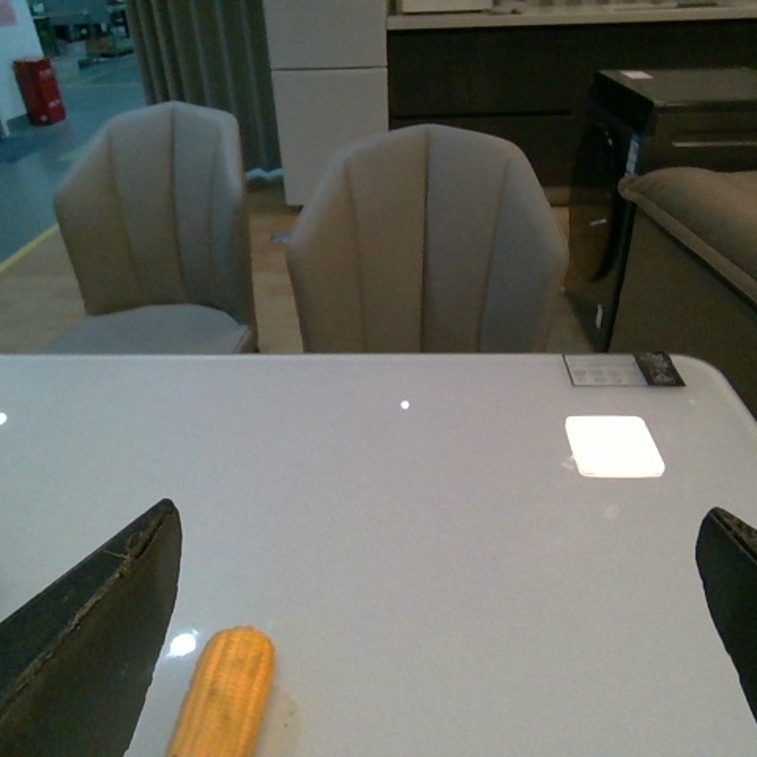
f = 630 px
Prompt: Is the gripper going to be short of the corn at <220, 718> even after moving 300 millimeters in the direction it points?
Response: nope

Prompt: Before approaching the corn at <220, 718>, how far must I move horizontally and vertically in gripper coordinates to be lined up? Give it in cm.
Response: left: 10.6 centimeters and down: 28.3 centimeters

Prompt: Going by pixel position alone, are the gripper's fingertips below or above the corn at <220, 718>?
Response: above

